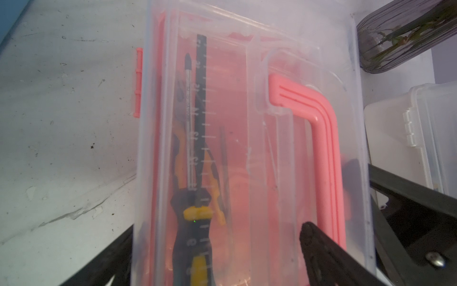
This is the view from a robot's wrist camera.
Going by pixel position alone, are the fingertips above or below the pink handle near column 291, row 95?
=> Below
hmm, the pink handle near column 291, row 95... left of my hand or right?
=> Right
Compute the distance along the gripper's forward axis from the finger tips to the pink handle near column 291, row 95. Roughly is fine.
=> About 35 millimetres
